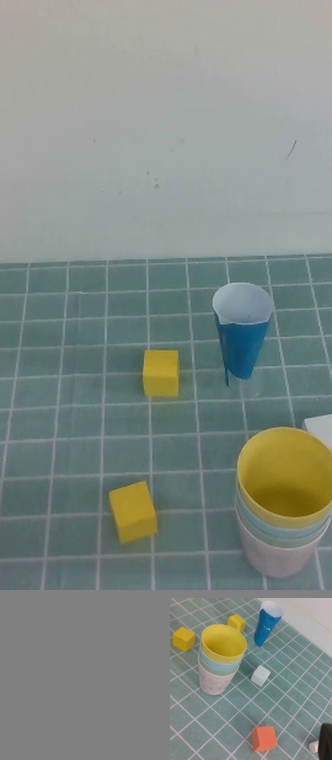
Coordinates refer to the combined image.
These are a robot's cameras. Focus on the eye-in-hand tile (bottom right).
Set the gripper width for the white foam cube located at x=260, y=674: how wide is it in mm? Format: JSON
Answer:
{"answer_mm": 34}
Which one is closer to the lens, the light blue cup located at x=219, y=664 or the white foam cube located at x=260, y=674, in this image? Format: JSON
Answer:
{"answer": "light blue cup"}
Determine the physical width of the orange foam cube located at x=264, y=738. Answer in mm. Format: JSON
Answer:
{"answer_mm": 50}
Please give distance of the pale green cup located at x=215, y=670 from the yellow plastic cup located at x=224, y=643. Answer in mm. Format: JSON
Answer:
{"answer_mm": 63}
